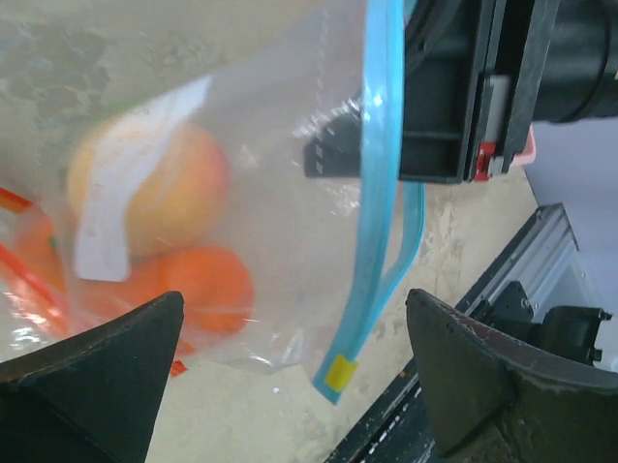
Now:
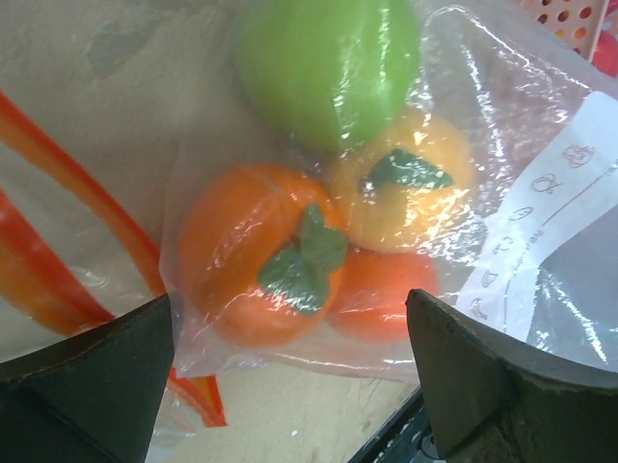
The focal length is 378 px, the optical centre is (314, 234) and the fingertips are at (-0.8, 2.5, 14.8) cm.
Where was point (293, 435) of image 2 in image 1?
[275, 392]
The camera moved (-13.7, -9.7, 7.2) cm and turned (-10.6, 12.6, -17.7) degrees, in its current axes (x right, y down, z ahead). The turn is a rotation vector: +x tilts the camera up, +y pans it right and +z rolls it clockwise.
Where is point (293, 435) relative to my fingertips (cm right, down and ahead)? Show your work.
In image 1: (275, 392)
Lens distortion: small
Corrected for the turn = (275, 392) rotated by (10.6, -12.6, 17.7) degrees = (156, 291)
Parallax in y = 291 − 435 = -144 px
Pixels from centre = 291 − 234 = 57 px
Depth = (focal length × move down − pixels from centre × move ahead) / parallax = (378 × (-9.7) − 57 × 7.2) / (-144) = (-3666.6 − 410.4) / (-144) = -4077 / (-144) = 28.3 cm
Right of the camera ≈ -1.7 cm
Down from the camera ≈ 15.2 cm
From the fingertips = (right, down, depth) − fingertips = (-1.7, 15.2, 28.3) − (-0.8, 2.5, 14.8) = (-0.9, 12.7, 13.5) cm
Would the fingertips close on that exact spot? no
